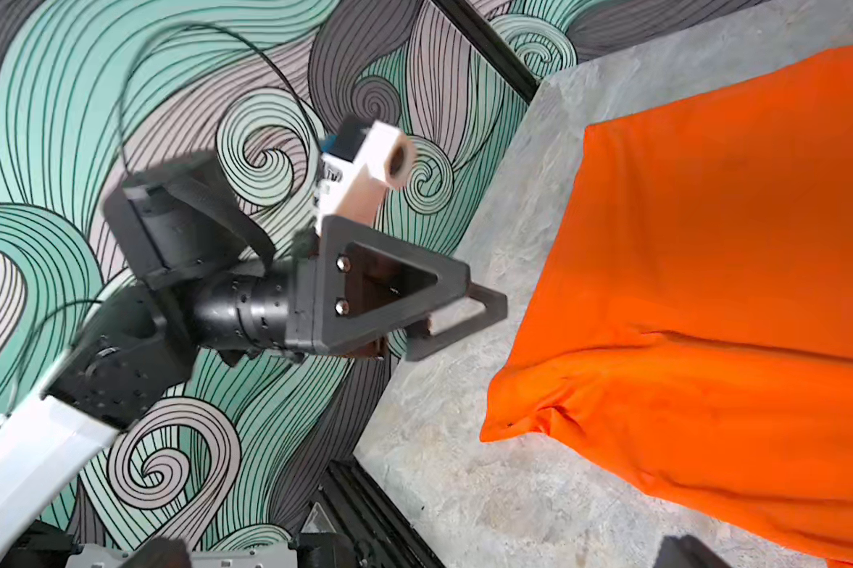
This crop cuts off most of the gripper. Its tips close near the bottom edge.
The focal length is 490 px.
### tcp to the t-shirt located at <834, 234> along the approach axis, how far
The t-shirt located at <834, 234>: 11.6 inches.

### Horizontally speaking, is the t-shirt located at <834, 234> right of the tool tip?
yes

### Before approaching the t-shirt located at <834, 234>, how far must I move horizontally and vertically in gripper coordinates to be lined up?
The gripper should go 12.8 inches right and 1.9 inches down.

